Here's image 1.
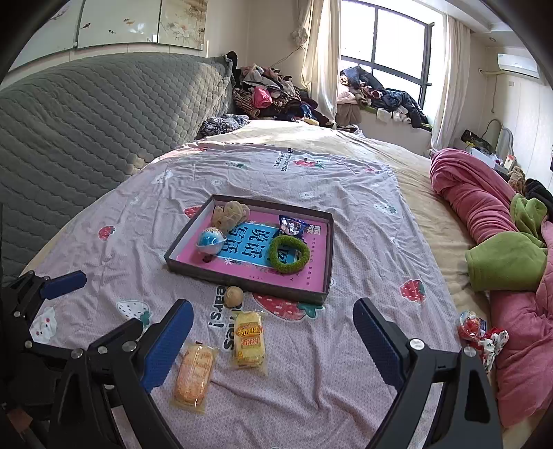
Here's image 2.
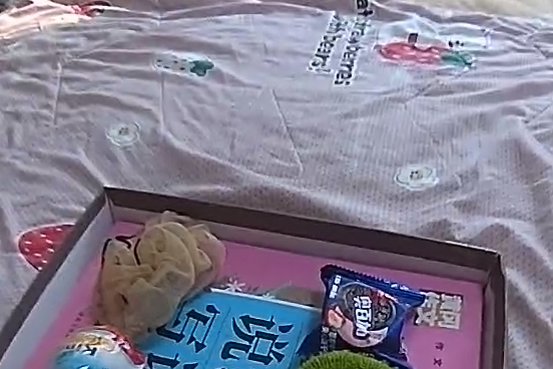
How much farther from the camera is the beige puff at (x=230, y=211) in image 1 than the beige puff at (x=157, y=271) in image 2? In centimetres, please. 6.6
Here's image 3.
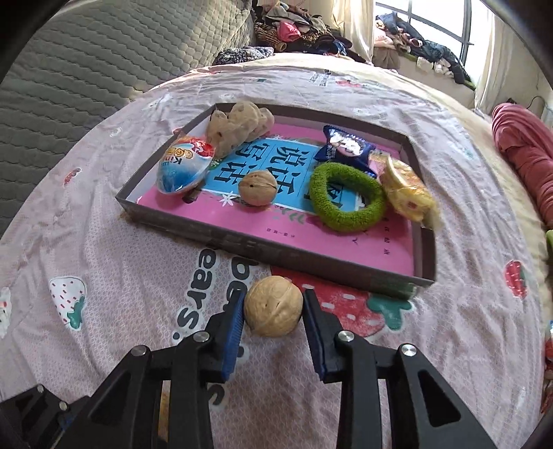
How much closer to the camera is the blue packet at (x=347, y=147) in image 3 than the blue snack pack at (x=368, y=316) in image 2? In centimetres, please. 17.2
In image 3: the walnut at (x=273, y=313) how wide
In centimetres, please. 3.1
